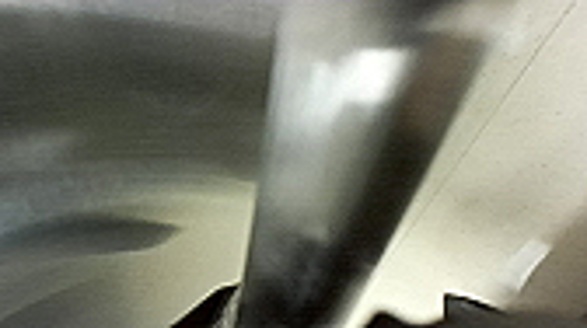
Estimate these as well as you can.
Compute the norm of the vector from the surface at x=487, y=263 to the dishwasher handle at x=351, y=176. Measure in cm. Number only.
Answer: 89.0
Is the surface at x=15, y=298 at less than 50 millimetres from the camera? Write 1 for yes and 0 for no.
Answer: 0
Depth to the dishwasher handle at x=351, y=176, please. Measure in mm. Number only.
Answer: 70
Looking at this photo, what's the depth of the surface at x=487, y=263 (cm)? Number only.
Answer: 78.3
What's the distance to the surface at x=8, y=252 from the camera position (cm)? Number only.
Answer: 12.5
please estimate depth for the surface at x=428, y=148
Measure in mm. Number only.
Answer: 82
